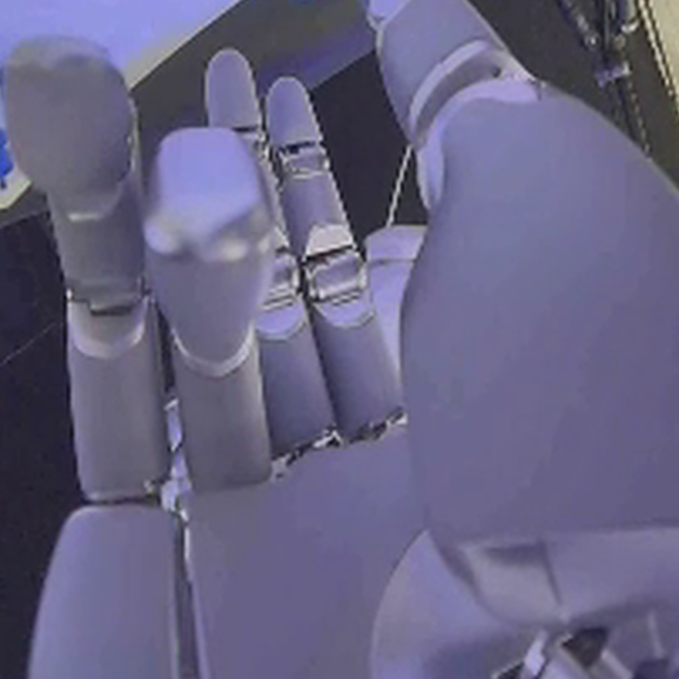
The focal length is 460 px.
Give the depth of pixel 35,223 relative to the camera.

0.798 metres.

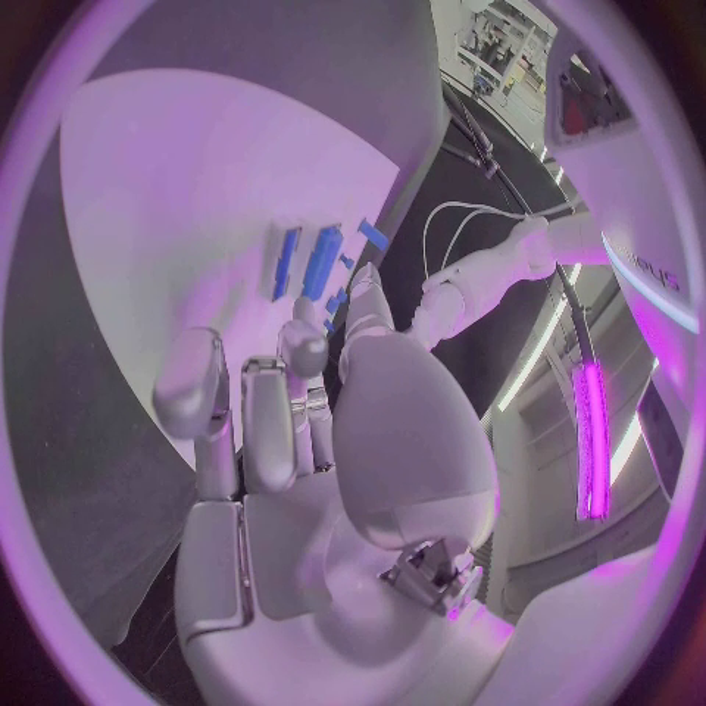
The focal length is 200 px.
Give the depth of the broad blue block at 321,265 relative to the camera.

0.167 metres.

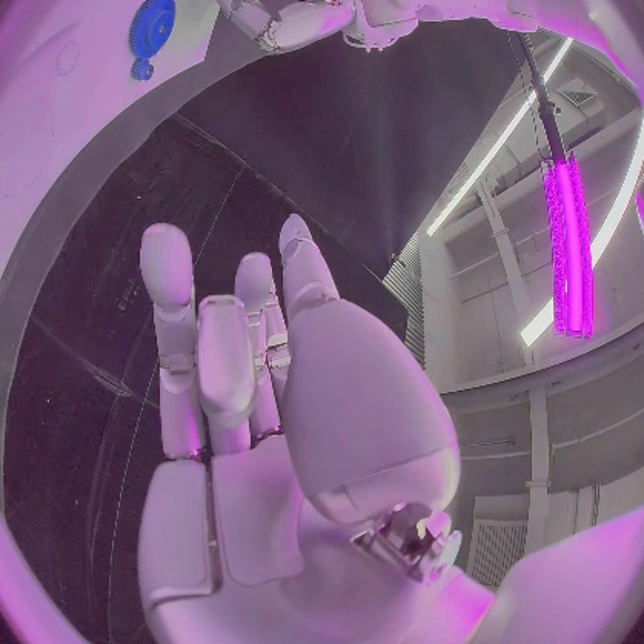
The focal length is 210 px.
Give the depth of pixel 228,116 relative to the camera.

0.605 metres.

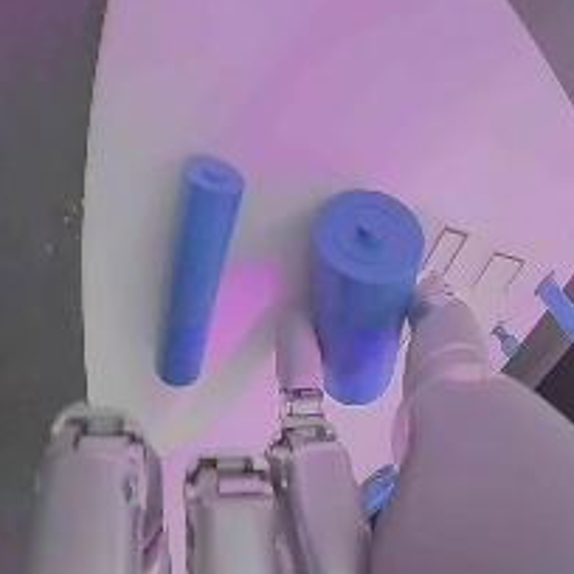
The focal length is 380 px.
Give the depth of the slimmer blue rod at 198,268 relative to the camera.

0.088 metres.

